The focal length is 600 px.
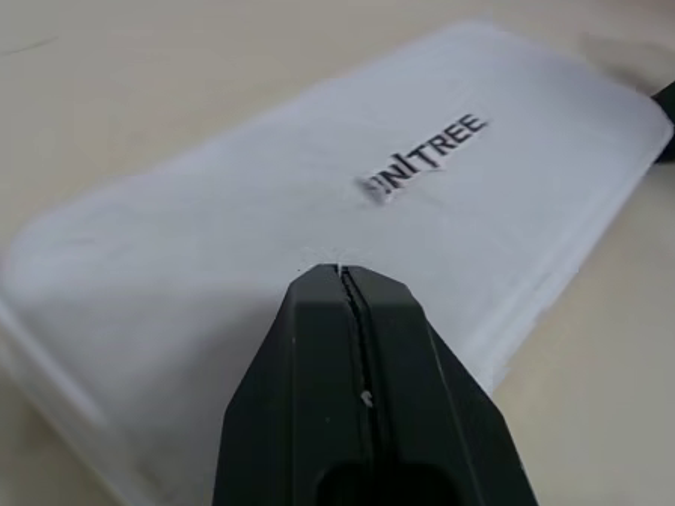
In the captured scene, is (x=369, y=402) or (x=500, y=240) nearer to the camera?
(x=369, y=402)

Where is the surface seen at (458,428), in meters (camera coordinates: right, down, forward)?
(0.013, 0.018, 0.063)

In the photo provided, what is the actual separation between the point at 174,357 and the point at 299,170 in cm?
5.7

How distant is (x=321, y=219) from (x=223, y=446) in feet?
0.232

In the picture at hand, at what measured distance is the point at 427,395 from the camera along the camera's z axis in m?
0.065

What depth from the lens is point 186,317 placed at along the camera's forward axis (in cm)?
10.3

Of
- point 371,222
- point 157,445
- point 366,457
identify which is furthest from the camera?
point 371,222

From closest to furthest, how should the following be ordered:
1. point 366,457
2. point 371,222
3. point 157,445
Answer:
point 366,457, point 157,445, point 371,222

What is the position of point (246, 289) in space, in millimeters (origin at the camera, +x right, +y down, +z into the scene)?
(-17, 7, 109)

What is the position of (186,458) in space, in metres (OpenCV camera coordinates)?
(-0.022, 0.030, 0.085)

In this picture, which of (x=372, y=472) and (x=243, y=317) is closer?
(x=372, y=472)

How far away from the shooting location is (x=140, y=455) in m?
0.085

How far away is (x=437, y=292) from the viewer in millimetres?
121

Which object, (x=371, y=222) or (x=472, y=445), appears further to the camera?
(x=371, y=222)

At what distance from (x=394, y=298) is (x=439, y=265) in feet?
0.160

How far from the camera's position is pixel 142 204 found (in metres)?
0.120

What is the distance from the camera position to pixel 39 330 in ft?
0.315

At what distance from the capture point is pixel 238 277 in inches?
4.36

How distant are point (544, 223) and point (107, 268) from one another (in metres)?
0.100

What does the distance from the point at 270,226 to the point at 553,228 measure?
0.226 feet

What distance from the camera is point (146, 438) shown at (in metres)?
0.087

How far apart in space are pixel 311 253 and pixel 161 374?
0.039 m

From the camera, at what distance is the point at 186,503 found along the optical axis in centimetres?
8.1
